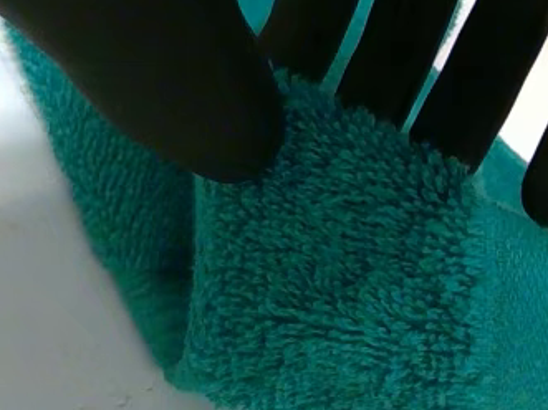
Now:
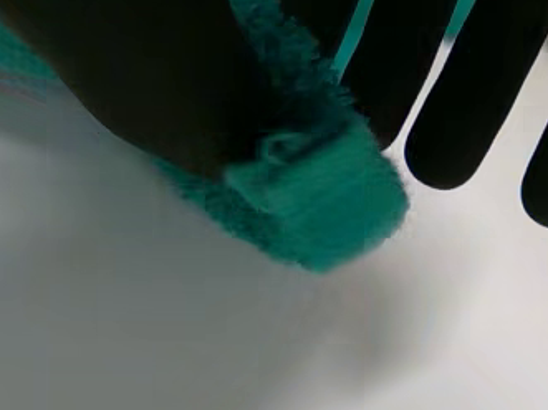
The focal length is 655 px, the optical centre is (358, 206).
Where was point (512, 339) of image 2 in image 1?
out of view
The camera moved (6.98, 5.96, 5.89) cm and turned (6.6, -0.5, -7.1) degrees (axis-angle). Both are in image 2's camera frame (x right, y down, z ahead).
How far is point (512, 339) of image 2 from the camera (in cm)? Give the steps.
Same point in image 1: out of view, so can't triangulate
Depth ≈ 22.8 cm
